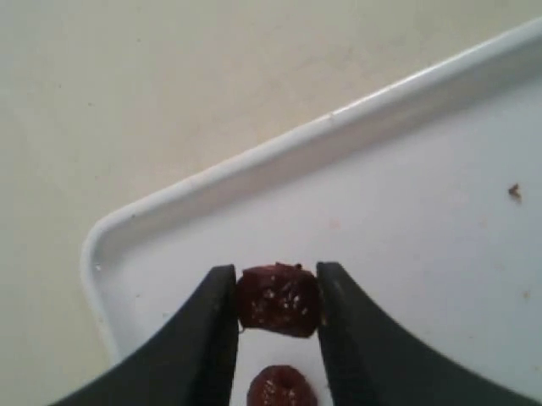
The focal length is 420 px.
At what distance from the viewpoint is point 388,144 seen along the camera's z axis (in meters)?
0.169

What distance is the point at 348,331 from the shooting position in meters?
0.082

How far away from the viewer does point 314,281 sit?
118 millimetres

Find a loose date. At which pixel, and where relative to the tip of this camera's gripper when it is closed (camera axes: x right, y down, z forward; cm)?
(277, 302), offset (0.0, 0.0, -0.8)

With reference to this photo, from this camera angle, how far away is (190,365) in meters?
0.070

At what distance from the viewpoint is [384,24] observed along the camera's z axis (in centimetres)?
16.8

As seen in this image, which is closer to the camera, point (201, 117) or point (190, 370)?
point (190, 370)

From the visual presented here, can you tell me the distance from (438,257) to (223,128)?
106 mm

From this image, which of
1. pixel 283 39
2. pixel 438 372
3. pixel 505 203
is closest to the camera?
pixel 438 372

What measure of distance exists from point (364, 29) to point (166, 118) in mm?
98

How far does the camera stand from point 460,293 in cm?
16.3

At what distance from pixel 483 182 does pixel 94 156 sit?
18.0 centimetres

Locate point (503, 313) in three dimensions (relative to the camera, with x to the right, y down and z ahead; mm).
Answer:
(88, 49, 159)

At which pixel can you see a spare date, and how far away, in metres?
(282,387), 0.171 metres

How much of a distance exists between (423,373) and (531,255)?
0.380 ft

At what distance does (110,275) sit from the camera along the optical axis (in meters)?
0.213

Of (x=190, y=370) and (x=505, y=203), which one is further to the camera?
(x=505, y=203)

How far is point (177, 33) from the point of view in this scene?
0.643 ft

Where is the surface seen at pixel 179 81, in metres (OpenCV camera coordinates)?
(-0.043, -0.048, 0.197)

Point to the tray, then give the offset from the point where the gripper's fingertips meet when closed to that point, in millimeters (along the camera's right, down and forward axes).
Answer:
(255, 166), offset (-8, -40, 64)
